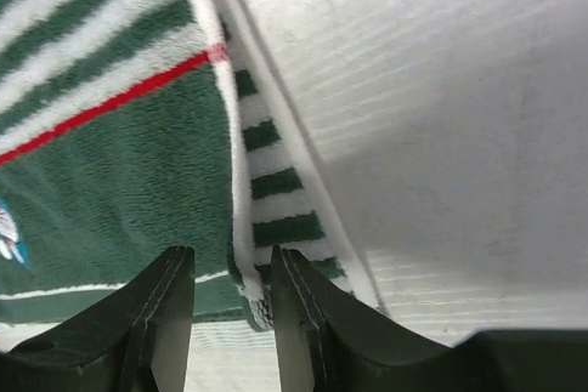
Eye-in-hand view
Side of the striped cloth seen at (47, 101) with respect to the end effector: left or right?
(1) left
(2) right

1

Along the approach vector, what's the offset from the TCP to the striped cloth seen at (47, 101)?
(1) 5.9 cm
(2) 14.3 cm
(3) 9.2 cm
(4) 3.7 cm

1

